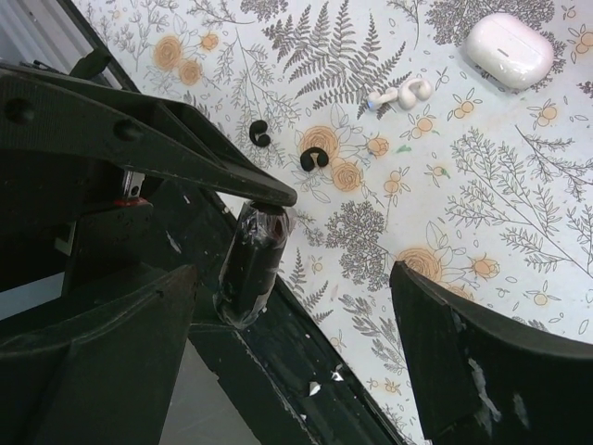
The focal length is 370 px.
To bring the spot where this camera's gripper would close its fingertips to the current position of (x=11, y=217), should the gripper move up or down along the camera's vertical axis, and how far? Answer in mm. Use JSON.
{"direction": "up", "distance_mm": 23}

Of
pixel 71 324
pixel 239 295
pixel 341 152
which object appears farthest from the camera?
pixel 341 152

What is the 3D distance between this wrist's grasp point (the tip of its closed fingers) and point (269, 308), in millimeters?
237

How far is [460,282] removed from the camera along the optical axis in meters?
0.311

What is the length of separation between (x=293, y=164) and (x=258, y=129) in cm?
5.0

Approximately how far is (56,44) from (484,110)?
52.6 centimetres

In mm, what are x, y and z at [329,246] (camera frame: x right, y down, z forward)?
(31, 19, 350)

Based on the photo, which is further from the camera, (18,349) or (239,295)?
(239,295)

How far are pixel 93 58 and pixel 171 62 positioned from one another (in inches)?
4.02

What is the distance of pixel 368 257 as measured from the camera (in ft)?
1.108

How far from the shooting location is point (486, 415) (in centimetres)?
7.6

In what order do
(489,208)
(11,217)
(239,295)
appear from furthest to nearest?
1. (489,208)
2. (239,295)
3. (11,217)

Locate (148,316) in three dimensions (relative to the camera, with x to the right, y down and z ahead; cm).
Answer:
(-4.2, 2.6, 10.3)

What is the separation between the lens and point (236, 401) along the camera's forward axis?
38.6 cm

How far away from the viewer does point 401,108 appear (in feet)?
1.070

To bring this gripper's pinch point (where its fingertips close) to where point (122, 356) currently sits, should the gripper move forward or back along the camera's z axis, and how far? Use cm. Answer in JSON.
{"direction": "back", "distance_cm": 6.1}

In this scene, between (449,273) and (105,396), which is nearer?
(105,396)

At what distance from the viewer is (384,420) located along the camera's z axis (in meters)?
0.336

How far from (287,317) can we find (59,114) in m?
0.290

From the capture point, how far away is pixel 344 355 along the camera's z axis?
345mm

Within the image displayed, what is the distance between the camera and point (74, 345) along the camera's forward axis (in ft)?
0.230

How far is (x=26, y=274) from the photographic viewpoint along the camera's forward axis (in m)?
0.169

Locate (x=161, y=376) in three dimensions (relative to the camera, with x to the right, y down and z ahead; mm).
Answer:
(-42, 46, 112)

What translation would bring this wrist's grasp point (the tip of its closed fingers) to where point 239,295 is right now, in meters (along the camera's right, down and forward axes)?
(-0.025, 0.013, 0.020)

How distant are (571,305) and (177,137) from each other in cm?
31.3

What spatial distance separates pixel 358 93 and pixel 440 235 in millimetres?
151

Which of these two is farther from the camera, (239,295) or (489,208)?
(489,208)
